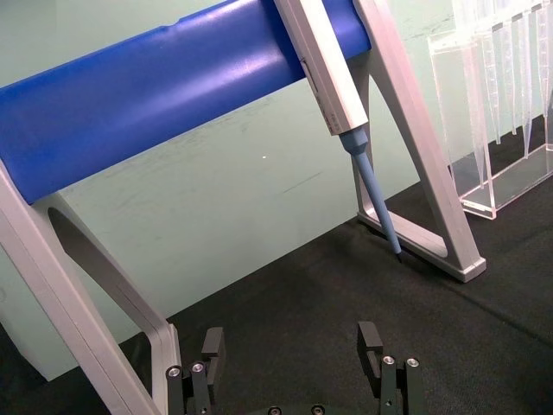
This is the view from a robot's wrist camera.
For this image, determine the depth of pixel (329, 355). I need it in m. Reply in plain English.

From the viewpoint of this photo, pixel (329, 355) is 0.281 meters away.

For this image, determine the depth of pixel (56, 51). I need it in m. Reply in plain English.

From the viewpoint of this photo, pixel (56, 51) is 0.540 meters away.

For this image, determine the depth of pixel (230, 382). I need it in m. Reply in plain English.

From the viewpoint of this photo, pixel (230, 382) is 0.293 meters away.

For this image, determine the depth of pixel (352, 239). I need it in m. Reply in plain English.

From the viewpoint of this photo, pixel (352, 239) is 0.412 meters away.

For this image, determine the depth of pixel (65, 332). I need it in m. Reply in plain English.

From the viewpoint of this photo, pixel (65, 332) is 0.212 meters away.

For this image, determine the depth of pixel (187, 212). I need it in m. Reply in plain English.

From the viewpoint of this photo, pixel (187, 212) is 0.680 meters away.

